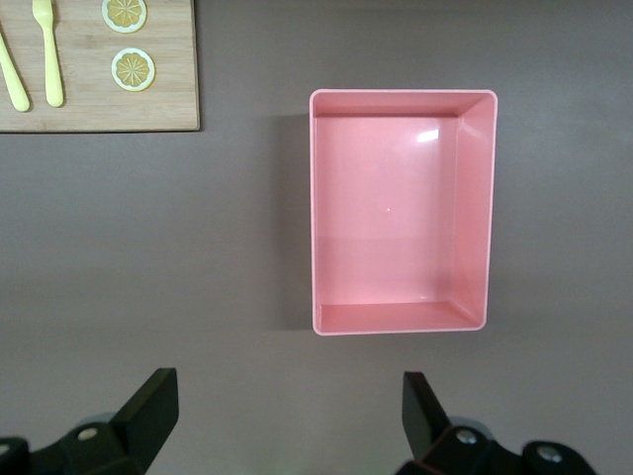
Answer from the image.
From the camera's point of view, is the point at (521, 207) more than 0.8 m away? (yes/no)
no

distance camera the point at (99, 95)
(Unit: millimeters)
548 mm

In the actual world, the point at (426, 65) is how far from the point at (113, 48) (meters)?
0.456 m

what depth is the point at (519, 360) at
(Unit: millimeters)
647 mm

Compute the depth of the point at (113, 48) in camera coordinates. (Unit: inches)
21.3 in

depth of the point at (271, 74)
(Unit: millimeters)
563 mm

